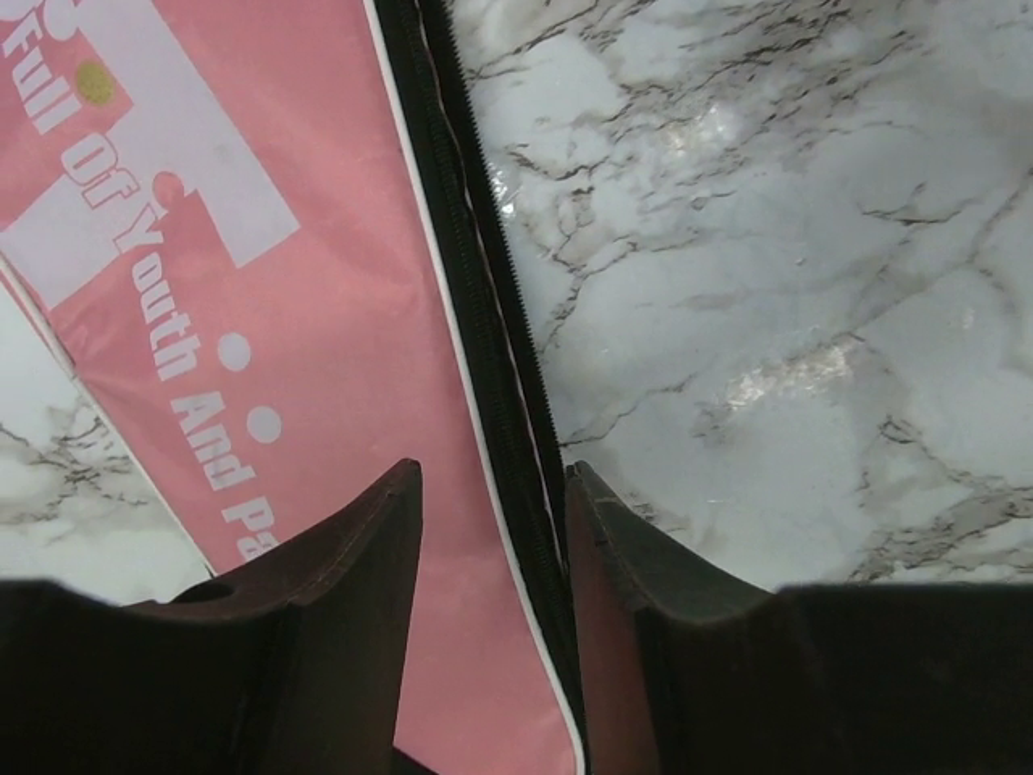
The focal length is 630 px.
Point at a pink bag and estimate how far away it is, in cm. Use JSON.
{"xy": [252, 242], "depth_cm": 18.8}
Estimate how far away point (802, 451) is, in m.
0.22
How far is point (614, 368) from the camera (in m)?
0.22
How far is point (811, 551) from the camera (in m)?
0.23
